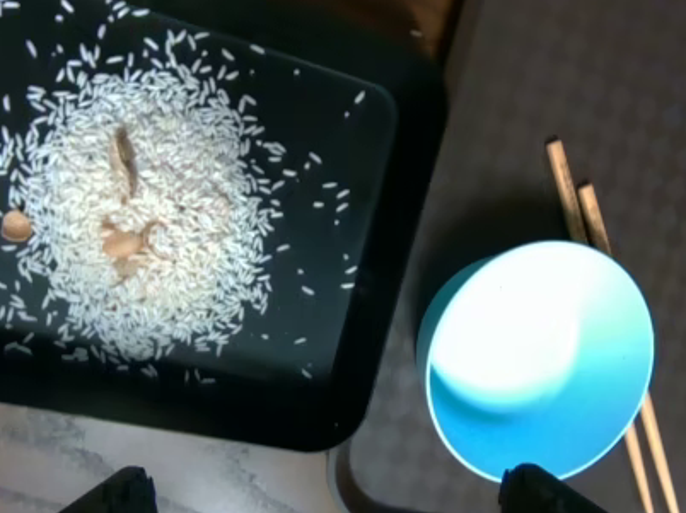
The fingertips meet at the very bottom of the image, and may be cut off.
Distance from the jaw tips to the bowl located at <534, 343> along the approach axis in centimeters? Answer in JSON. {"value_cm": 19.6}
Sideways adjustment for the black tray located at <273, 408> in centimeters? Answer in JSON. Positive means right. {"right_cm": -2.6}
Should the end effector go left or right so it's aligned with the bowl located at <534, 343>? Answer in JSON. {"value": "right"}
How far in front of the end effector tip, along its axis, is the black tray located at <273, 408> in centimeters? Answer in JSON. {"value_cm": 16.1}
